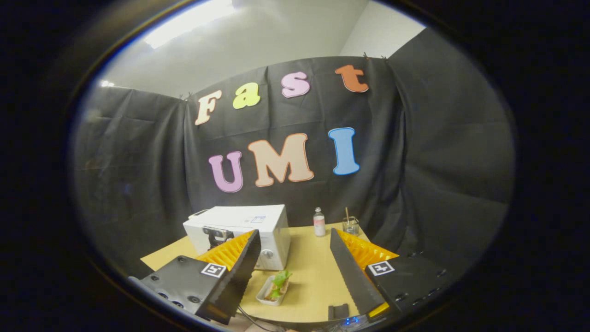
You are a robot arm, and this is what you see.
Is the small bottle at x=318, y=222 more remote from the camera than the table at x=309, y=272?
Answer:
Yep
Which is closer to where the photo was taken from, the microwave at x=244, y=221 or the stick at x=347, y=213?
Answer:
microwave
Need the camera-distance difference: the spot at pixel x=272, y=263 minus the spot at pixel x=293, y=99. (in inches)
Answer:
-15.7
